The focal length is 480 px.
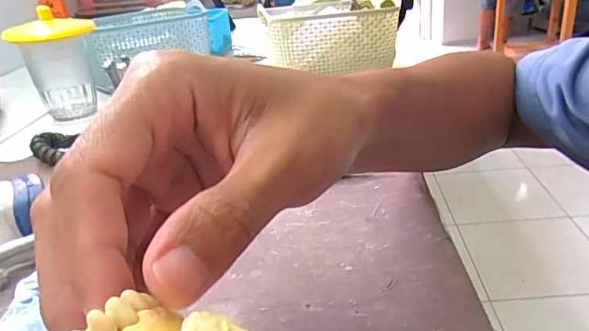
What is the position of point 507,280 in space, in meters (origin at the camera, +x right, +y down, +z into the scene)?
(0.629, 0.339, 1.359)

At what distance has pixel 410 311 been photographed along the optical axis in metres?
0.220

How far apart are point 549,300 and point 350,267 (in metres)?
1.269

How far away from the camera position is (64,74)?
0.557m

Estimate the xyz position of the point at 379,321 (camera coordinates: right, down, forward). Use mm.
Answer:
(39, 72, 217)

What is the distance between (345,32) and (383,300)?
396 millimetres

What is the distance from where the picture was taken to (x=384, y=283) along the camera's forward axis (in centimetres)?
24.0

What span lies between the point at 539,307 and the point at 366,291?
126.0 cm

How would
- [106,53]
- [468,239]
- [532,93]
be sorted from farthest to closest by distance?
1. [468,239]
2. [106,53]
3. [532,93]

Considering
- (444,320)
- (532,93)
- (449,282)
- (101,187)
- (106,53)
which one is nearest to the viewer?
(101,187)

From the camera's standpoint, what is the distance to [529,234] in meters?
1.549

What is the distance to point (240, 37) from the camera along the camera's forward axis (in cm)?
122.6

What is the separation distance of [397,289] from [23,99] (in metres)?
0.725

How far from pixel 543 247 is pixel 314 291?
1.491 metres

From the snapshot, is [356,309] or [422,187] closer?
[356,309]

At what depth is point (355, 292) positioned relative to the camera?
0.236 m

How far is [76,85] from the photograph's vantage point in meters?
0.549

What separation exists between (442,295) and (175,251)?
15.2 cm

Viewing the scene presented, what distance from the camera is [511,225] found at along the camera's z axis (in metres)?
1.598

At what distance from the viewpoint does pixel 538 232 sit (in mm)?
1559

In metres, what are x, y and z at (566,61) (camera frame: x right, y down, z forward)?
(0.177, -0.068, 0.300)

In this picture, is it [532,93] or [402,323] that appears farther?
[532,93]

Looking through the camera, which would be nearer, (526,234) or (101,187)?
(101,187)
